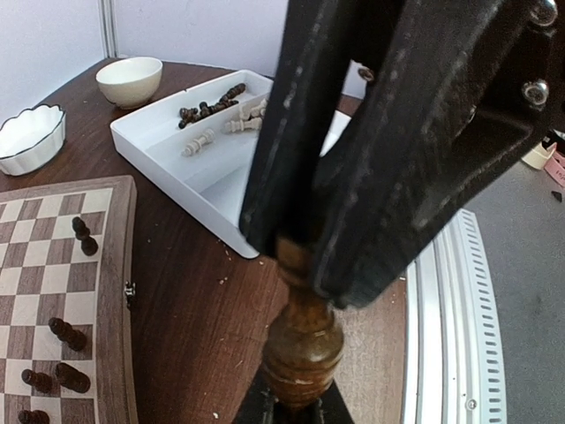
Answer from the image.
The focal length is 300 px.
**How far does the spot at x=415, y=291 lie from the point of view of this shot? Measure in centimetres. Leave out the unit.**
29.4

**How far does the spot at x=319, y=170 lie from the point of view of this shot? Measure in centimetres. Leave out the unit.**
6.5

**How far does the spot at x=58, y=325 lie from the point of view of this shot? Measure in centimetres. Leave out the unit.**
15.4

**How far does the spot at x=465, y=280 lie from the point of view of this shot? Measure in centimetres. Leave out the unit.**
31.2

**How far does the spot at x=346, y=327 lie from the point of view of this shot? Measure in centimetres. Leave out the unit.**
25.9

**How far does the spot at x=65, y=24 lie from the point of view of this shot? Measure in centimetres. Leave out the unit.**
43.2

